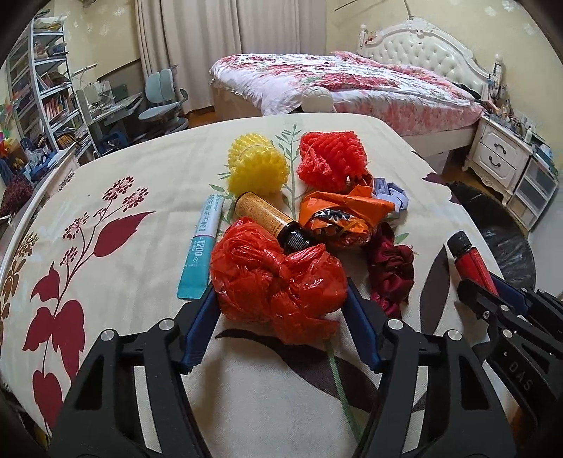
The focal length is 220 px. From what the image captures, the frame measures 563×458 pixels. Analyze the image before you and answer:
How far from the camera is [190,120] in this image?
2.288 meters

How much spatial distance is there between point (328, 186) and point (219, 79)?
5.000 ft

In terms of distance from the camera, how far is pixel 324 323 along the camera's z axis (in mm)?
96

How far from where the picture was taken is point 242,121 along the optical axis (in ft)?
1.179

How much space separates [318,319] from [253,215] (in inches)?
3.60

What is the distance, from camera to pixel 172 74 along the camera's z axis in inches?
68.28

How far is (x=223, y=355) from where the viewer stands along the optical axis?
0.111m

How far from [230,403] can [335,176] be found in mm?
176

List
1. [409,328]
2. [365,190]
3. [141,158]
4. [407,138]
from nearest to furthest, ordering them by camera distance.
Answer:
[409,328]
[365,190]
[141,158]
[407,138]

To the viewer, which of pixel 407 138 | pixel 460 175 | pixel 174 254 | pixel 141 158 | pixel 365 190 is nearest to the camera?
pixel 365 190

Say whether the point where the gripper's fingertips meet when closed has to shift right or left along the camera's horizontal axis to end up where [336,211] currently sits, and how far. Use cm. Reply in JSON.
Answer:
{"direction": "right", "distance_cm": 3.5}

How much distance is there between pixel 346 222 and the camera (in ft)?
0.433

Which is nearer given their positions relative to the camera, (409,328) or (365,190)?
(409,328)

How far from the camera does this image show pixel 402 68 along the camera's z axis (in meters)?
1.336

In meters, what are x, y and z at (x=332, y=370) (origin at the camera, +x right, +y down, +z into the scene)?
(0.029, 0.081, 0.103)

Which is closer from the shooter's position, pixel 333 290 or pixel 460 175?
pixel 333 290

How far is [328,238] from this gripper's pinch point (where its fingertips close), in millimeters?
41

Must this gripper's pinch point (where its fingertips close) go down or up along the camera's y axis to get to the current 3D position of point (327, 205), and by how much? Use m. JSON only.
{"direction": "up", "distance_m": 0.049}

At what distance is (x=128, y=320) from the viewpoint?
122mm

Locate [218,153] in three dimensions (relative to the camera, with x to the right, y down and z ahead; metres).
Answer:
(-0.086, -0.100, 0.273)

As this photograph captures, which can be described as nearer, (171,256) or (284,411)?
(284,411)

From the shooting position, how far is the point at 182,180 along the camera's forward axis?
0.236m

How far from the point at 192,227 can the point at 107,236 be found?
0.371ft

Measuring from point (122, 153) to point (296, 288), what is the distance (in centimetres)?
45.4

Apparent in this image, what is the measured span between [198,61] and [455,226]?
9.577 feet

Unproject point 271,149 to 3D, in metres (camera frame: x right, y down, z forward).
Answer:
(-0.009, -0.065, 0.175)

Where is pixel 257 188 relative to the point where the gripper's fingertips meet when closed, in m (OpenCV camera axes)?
(-0.021, -0.067, 0.050)
